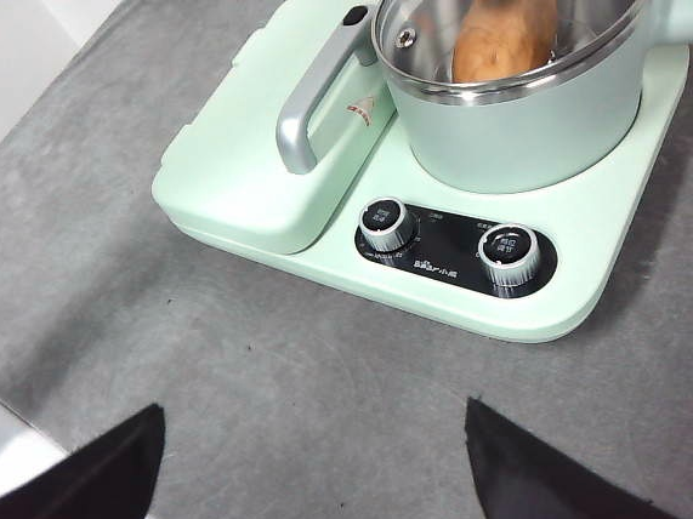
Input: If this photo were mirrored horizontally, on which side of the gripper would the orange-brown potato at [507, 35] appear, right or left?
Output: left
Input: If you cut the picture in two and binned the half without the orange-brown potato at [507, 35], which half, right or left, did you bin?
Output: left
